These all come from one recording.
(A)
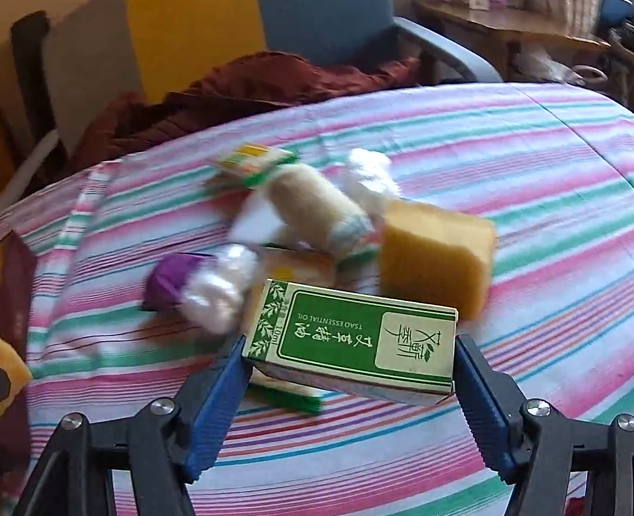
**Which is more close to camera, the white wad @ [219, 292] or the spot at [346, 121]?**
the white wad @ [219, 292]

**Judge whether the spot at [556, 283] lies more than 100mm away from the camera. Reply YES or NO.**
YES

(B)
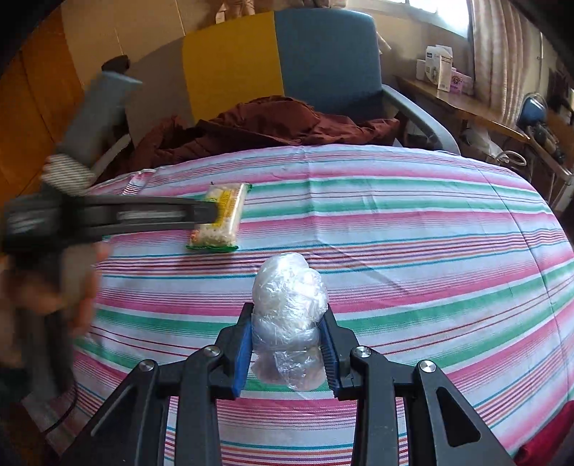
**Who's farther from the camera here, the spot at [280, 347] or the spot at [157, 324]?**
the spot at [157, 324]

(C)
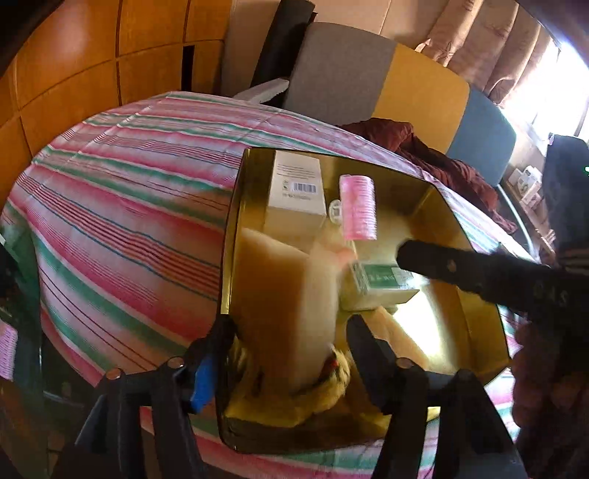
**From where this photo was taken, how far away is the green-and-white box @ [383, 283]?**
172mm

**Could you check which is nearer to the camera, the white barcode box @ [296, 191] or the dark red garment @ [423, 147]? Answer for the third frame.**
the white barcode box

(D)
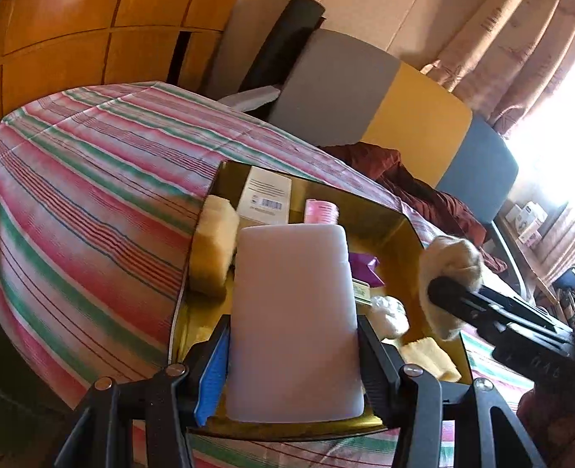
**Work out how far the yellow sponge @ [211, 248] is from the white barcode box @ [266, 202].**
94mm

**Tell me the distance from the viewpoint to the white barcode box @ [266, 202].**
254mm

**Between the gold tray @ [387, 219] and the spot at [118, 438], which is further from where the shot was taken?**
the gold tray @ [387, 219]

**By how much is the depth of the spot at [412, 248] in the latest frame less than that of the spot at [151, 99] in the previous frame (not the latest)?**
108mm

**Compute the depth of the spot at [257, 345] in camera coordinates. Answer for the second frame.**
96mm

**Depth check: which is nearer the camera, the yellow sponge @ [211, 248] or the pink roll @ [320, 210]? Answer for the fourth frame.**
the yellow sponge

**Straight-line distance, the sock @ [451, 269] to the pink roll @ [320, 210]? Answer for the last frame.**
150mm

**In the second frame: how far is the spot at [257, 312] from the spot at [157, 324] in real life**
140mm

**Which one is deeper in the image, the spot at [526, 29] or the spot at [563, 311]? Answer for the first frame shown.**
the spot at [526, 29]

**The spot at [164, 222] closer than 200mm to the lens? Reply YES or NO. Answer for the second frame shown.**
YES

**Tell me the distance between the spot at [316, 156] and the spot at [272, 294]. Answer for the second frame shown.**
269mm

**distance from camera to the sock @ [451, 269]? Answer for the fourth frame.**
136mm

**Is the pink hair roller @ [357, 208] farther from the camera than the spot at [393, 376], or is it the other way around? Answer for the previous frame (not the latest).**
the pink hair roller @ [357, 208]

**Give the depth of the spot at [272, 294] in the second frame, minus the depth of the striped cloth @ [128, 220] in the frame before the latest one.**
-102mm

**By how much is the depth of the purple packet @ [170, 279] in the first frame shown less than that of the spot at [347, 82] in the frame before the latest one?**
477mm

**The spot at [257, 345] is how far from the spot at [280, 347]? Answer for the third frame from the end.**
13mm

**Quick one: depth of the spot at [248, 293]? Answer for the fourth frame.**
112mm

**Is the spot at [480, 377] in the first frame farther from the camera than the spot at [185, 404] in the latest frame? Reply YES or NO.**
YES

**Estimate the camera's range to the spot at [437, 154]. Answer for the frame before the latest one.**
504mm

